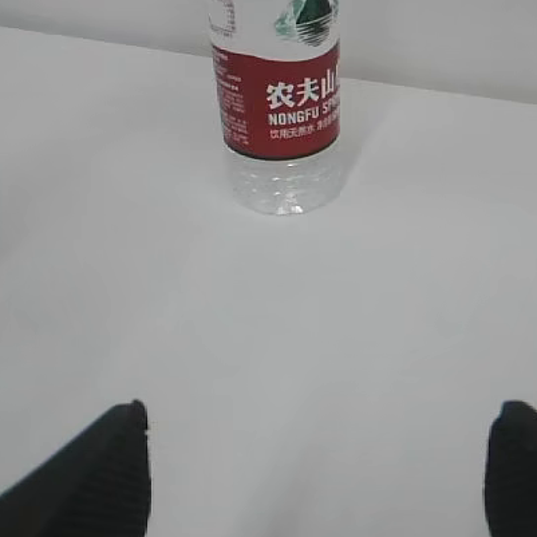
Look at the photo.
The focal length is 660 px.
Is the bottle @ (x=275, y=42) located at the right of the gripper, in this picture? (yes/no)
no
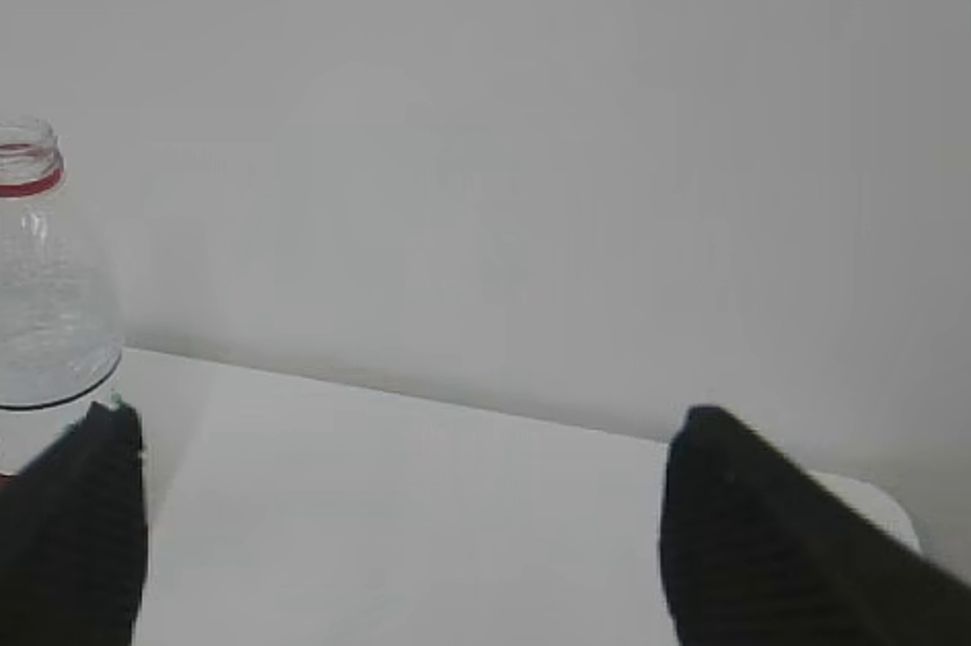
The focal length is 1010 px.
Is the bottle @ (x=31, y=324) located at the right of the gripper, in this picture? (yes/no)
no
